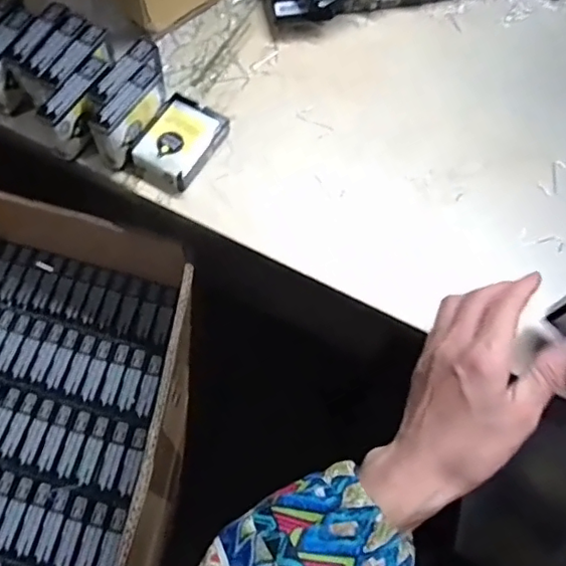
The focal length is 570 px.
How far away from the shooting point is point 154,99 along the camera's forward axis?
45.7cm

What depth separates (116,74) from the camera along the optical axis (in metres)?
0.441

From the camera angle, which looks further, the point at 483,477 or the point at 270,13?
the point at 270,13

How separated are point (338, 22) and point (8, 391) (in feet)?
1.612

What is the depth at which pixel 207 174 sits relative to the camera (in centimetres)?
47.4

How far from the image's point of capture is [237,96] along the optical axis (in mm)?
507

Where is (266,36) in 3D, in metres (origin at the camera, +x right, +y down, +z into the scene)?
(-0.016, -0.235, 0.530)

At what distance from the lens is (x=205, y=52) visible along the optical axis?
1.727 ft

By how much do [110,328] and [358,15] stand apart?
40.2cm

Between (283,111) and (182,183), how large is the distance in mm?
116

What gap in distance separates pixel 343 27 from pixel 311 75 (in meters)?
0.068

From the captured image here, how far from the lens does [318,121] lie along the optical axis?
0.500m

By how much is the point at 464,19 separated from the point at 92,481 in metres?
0.563

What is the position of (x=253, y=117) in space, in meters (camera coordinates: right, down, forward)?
(-0.027, -0.148, 0.498)

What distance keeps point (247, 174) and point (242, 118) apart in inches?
2.19

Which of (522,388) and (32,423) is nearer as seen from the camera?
(522,388)

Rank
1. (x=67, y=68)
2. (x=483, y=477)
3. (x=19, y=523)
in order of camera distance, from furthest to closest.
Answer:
(x=19, y=523), (x=67, y=68), (x=483, y=477)

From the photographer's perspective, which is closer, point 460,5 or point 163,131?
point 163,131

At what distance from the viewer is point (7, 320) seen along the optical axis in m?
0.591

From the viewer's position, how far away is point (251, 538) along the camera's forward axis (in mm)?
331

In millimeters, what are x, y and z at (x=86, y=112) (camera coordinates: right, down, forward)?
(-159, -139, 446)

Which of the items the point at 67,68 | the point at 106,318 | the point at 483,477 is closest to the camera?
the point at 483,477

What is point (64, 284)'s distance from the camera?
0.610 meters
